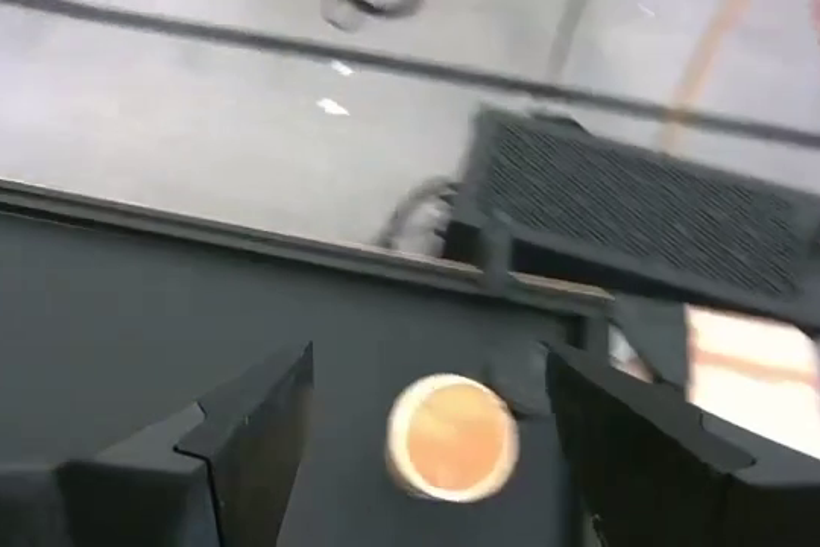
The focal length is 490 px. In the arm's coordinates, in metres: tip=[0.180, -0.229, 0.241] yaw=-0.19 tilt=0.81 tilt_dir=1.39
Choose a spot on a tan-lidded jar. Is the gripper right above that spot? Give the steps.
Tan-lidded jar: pixel (451, 430)
Going straight down, the gripper lands at: (412, 443)
Gap right in the picture ≈ 0.019 m
Gap up in the picture ≈ 0.006 m
Picture right, in the arm's axes = (cos(yaw), sin(yaw)) = (cos(-0.19), sin(-0.19)) = (0.982, -0.189)
Picture up, in the arm's axes = (-sin(yaw), cos(yaw)) = (0.189, 0.982)
Move = gap right · picture right + gap up · picture up = 0.019 · (0.982, -0.189) + 0.006 · (0.189, 0.982) = (0.020, 0.002) m
Target = tip + move = (0.180, -0.229) + (0.020, 0.002) = (0.200, -0.227) m
Length of the move = √(0.020² + 0.002²) = 0.02010 m
Lined up (within 0.02 m)? 0.02010 ≥ 0.02, so no
